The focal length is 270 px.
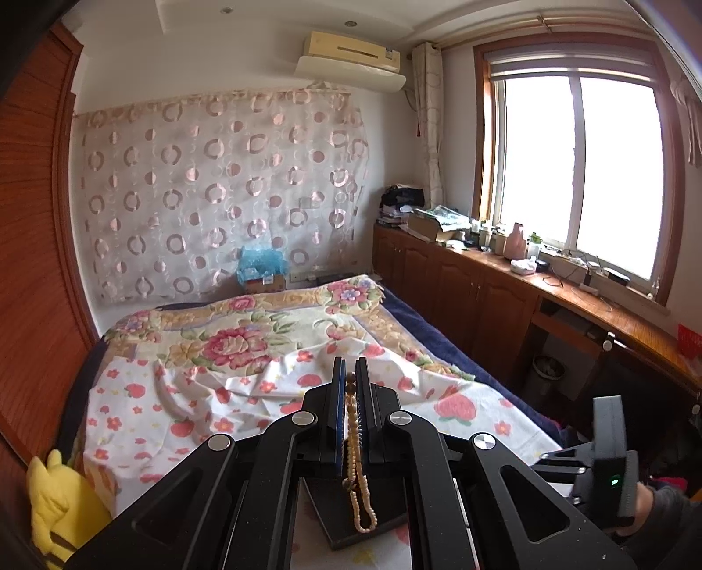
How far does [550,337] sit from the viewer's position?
1380 millimetres

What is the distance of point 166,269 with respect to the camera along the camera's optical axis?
1.631m

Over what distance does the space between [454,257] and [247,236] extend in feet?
4.769

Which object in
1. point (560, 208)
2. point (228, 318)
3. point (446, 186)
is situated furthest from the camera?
point (446, 186)

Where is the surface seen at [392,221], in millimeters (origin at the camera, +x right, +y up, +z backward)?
(344, 632, -2147)

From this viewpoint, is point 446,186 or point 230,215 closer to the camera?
point 230,215

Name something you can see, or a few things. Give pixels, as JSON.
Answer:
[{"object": "black box", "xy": [385, 522]}, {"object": "pearl necklace", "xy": [358, 481]}]

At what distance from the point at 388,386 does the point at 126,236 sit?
1.941 m

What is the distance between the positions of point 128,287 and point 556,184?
3.086 metres

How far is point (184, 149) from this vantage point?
1370mm

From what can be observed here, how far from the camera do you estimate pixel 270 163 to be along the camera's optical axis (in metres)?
1.704

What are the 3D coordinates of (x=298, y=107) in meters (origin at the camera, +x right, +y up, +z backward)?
(-0.381, 1.397, -1.590)

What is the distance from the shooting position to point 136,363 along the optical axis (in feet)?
2.503

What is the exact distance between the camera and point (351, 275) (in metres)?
2.309

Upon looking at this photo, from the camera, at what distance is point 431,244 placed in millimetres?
1728

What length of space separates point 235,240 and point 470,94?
6.979 feet

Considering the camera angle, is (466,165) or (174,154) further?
(466,165)

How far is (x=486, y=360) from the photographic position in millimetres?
1447
